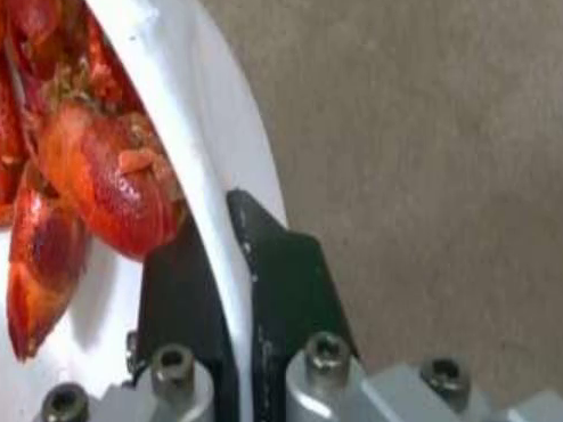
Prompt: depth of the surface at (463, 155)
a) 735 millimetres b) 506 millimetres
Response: a)

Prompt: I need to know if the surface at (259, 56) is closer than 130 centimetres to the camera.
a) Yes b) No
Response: a)

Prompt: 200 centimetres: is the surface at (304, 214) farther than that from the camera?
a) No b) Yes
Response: a)

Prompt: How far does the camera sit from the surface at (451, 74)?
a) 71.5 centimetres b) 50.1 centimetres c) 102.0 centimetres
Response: a)

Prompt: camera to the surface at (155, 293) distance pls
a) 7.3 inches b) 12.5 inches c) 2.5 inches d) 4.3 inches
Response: d)

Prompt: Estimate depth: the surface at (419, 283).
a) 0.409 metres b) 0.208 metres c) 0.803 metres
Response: c)

